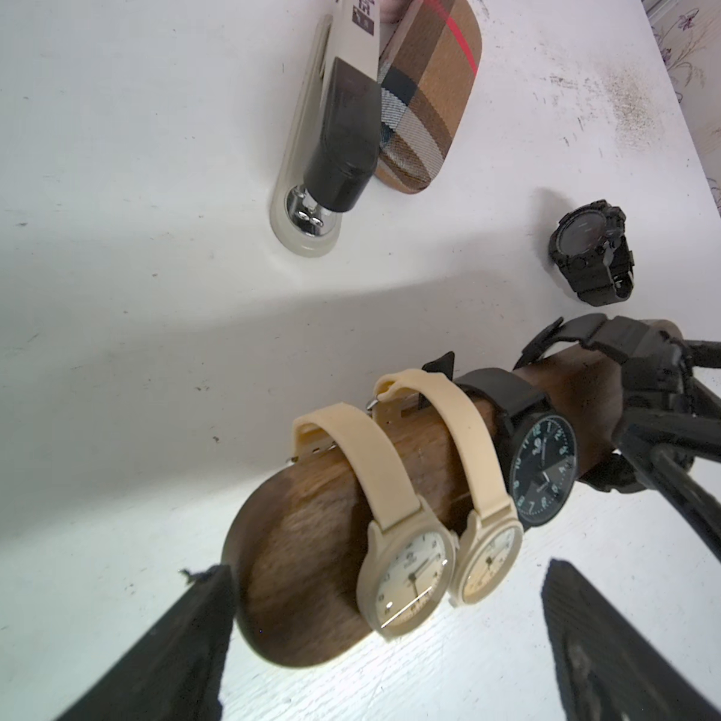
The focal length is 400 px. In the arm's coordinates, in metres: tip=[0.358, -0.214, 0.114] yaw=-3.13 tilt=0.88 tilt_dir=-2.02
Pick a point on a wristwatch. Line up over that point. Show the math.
Wristwatch: pixel (408, 566)
Going straight down, the gripper lands at: (366, 573)
Offset right in the picture ≈ 0.012 m
Offset up in the picture ≈ 0.001 m
Picture right, in the arm's axes = (cos(yaw), sin(yaw)) = (cos(-3.13), sin(-3.13)) = (-1.000, -0.012)
Picture up, in the arm's axes = (-sin(yaw), cos(yaw)) = (0.012, -1.000)
Move = offset right · picture right + offset up · picture up = 0.012 · (-1.000, -0.012) + 0.001 · (0.012, -1.000) = (-0.012, -0.001) m
Goal = tip + move = (0.358, -0.214) + (-0.012, -0.001) = (0.346, -0.215) m
Distance to move = √((-0.012)² + (-0.001)²) = 0.012 m
Already lined up (within 0.02 m)? 0.012 < 0.02, so yes
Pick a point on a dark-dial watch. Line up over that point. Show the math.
Dark-dial watch: pixel (536, 446)
Going straight down, the gripper lands at: (366, 573)
Offset right in the picture ≈ 0.064 m
Offset up in the picture ≈ 0.033 m
Picture right, in the arm's axes = (cos(yaw), sin(yaw)) = (cos(-3.13), sin(-3.13)) = (-1.000, -0.012)
Picture up, in the arm's axes = (-sin(yaw), cos(yaw)) = (0.012, -1.000)
Move = offset right · picture right + offset up · picture up = 0.064 · (-1.000, -0.012) + 0.033 · (0.012, -1.000) = (-0.064, -0.034) m
Goal = tip + move = (0.358, -0.214) + (-0.064, -0.034) = (0.294, -0.248) m
Distance to move = √((-0.064)² + (-0.034)²) = 0.072 m
Already lined up (within 0.02 m)? 0.072 ≥ 0.02, so no
